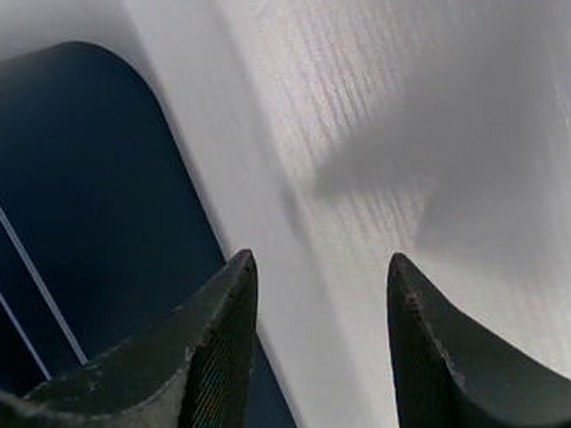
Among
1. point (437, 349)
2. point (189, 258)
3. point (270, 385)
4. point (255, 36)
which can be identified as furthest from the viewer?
point (270, 385)

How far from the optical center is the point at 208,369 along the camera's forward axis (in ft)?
0.310

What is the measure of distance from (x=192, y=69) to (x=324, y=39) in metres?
0.035

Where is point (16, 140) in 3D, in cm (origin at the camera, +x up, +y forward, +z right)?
(1.5, 13.5, -5.4)

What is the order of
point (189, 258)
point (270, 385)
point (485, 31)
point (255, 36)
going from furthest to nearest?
point (270, 385) → point (189, 258) → point (255, 36) → point (485, 31)

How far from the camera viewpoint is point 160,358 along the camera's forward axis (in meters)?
0.090

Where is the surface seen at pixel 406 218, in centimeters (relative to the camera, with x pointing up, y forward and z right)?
(-0.1, 15.1, 2.8)

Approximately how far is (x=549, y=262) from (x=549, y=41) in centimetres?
4.9

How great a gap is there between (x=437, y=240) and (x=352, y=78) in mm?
42

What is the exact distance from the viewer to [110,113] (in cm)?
15.0

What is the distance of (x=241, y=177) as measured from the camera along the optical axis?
167 millimetres

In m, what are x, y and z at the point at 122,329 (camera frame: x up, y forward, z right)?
(-0.025, 0.146, -0.035)

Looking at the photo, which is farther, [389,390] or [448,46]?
[389,390]

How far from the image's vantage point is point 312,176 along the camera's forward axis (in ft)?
0.514

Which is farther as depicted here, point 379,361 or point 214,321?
point 379,361

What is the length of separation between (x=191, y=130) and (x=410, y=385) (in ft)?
0.282

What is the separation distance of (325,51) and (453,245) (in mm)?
52

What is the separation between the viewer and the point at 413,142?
5.52 inches

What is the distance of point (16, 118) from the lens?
0.137m

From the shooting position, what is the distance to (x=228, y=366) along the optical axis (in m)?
0.112

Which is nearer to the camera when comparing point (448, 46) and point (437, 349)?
point (437, 349)

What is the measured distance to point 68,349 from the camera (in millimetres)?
135

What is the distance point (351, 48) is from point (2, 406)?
10.9 cm
